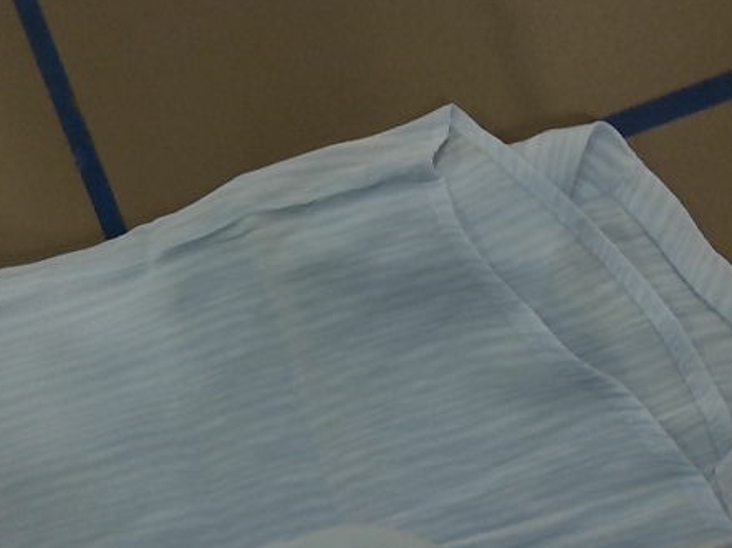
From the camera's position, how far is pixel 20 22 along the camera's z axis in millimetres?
308

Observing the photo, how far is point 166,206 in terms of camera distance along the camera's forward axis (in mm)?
306

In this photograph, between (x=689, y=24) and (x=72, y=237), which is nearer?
(x=689, y=24)

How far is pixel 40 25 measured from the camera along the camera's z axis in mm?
307

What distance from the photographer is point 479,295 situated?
11.23 inches

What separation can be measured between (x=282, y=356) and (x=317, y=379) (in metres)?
0.016

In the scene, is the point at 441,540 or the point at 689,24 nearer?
the point at 689,24

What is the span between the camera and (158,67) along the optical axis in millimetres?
300

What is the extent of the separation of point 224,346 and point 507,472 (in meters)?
0.120

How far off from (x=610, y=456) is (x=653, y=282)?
67 millimetres

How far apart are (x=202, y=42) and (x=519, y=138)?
0.418ft

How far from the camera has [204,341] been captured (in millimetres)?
307

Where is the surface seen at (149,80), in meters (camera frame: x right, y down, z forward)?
(-0.085, -0.076, 0.301)

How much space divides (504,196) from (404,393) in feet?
0.277

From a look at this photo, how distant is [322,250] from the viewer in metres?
0.296

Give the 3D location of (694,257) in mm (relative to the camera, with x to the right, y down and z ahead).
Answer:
(117, -6, 269)

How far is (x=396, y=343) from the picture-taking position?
29.4 cm

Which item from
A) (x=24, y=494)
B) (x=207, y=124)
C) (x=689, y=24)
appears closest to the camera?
(x=689, y=24)

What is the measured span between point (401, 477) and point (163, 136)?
0.163 m

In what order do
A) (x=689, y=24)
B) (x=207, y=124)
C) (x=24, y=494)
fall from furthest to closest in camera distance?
1. (x=24, y=494)
2. (x=207, y=124)
3. (x=689, y=24)

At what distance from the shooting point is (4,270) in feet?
1.047

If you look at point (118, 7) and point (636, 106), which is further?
point (118, 7)

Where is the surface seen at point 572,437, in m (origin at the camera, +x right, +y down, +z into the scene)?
(0.077, 0.061, 0.288)
